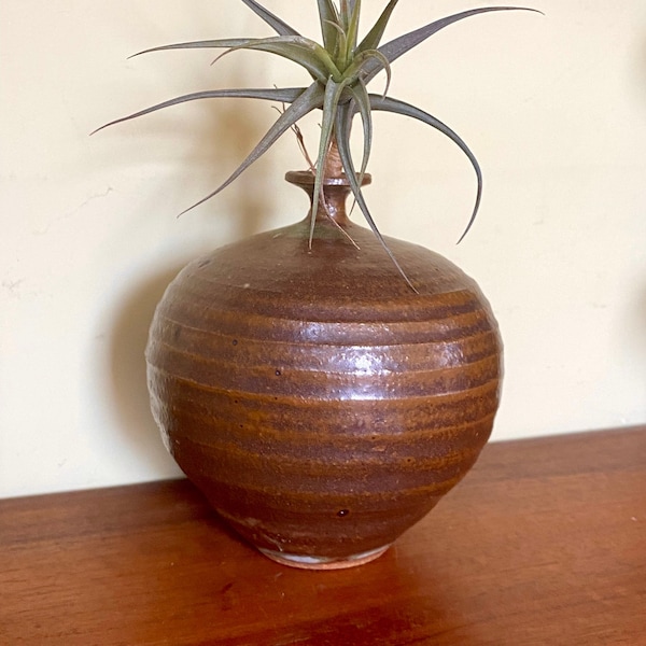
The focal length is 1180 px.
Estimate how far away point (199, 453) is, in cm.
49.2
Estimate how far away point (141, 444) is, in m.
0.61
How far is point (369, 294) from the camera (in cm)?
47.5
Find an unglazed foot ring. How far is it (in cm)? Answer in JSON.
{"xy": [323, 560], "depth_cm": 52.3}
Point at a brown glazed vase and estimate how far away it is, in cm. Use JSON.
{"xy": [324, 385], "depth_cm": 46.3}
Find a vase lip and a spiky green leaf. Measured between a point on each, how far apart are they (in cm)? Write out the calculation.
Vase lip: at (326, 180), depth ~ 51.1 cm
Spiky green leaf: at (221, 94), depth ~ 48.9 cm
Difference across the image ~ 5.5 cm
Depth difference = 51.1 - 48.9 = 2.2 cm
Total distance = sqrt(difference across the image**2 + depth difference**2) = sqrt(5.5**2 + 2.2**2) = 5.9 cm
